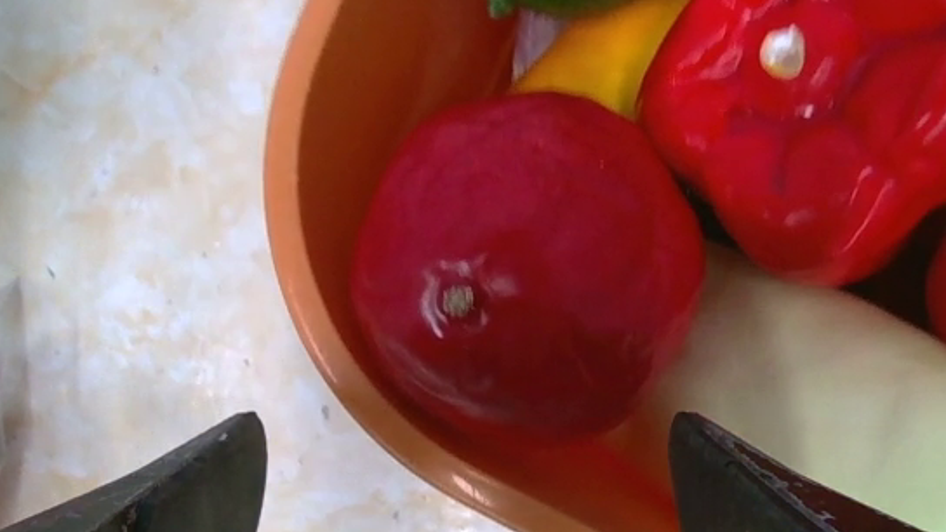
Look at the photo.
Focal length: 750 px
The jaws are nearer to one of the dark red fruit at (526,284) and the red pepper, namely the dark red fruit.
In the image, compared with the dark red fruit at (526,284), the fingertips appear lower.
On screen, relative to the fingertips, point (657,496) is lower.
